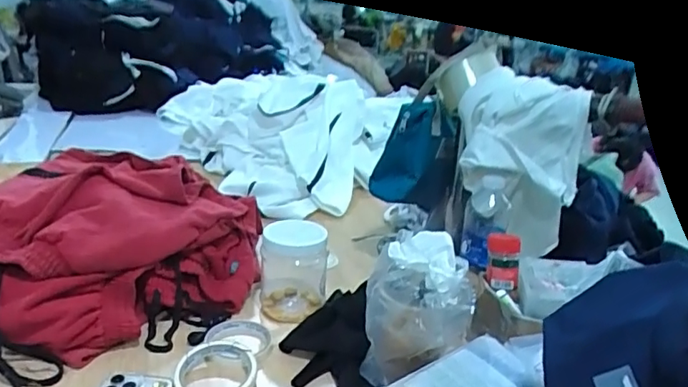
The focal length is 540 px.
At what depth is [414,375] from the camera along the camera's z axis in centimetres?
56.8

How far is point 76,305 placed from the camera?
0.655 metres

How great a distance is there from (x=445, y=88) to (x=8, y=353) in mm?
693

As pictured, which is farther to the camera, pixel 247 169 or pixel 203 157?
pixel 203 157

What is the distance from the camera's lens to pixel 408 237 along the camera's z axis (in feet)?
1.938

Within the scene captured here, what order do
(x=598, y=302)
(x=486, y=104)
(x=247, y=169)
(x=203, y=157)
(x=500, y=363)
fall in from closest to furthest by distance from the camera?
(x=598, y=302)
(x=500, y=363)
(x=486, y=104)
(x=247, y=169)
(x=203, y=157)

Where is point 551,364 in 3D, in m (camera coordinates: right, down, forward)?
(0.165, 0.136, 0.435)

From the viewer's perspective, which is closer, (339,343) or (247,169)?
(339,343)

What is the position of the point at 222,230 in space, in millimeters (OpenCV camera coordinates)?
(-180, 55, 794)

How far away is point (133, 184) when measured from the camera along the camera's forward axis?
2.592 ft

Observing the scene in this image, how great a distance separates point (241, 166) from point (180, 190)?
519mm

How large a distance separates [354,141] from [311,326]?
63.1 centimetres

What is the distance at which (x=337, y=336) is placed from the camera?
2.294 feet

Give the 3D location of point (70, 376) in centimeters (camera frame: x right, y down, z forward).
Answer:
(-31.9, 21.4, 62.5)

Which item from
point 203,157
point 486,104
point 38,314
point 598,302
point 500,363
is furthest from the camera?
point 203,157

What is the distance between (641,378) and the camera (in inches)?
14.98

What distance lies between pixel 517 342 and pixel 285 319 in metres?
0.320

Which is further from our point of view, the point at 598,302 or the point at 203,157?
the point at 203,157

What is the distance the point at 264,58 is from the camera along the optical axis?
248.5 cm

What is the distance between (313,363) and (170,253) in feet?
0.807

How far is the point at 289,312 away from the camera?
0.782 meters

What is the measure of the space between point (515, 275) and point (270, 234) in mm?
335

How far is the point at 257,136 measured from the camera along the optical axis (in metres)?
1.284
